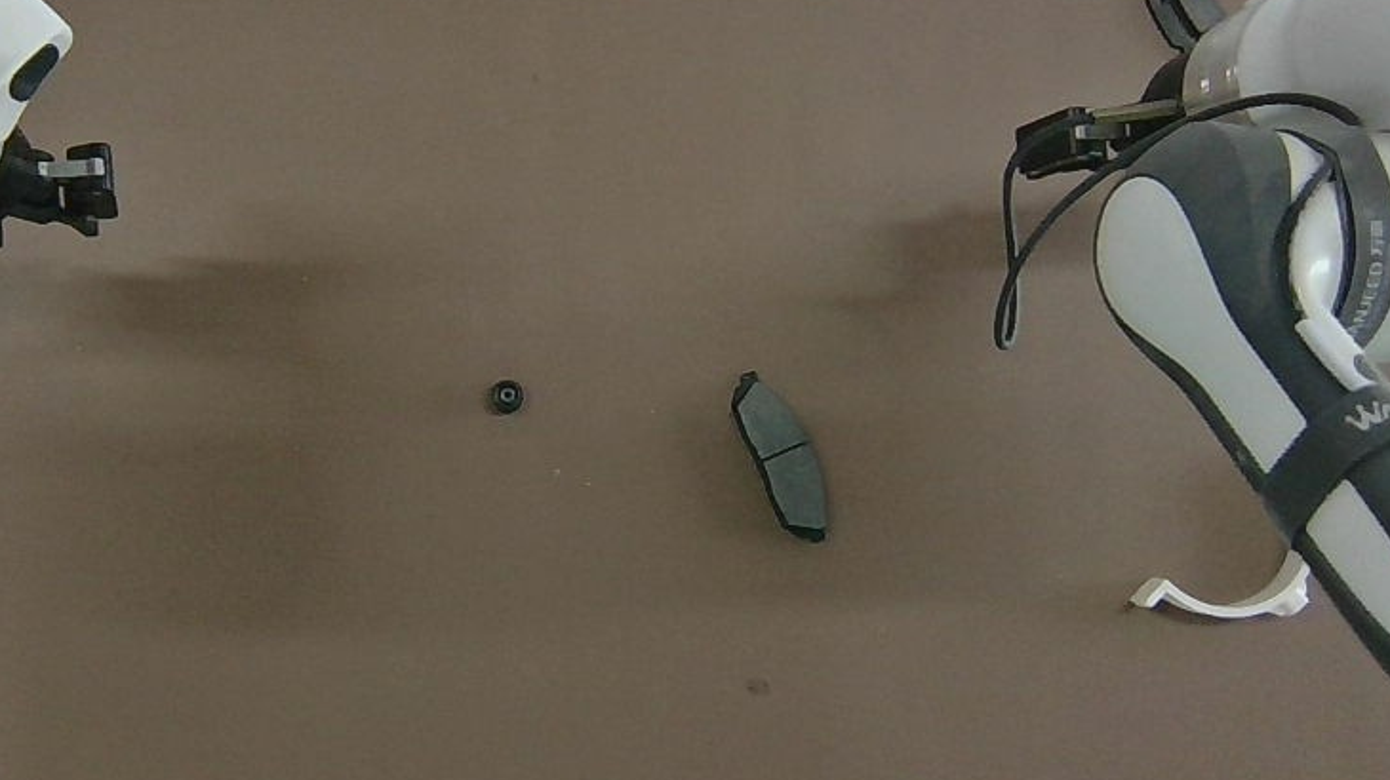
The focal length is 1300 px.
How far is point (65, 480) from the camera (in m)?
0.86
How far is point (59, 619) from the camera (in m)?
0.85
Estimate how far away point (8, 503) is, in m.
0.86
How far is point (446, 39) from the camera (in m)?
0.90
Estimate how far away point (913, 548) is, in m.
0.86
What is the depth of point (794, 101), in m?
0.90
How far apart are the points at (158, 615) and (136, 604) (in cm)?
1.7
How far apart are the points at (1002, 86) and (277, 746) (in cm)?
66.0
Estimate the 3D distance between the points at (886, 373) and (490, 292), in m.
0.27
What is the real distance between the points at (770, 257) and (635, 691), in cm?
30.3
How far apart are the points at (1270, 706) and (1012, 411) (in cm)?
25.0
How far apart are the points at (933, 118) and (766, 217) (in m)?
0.14
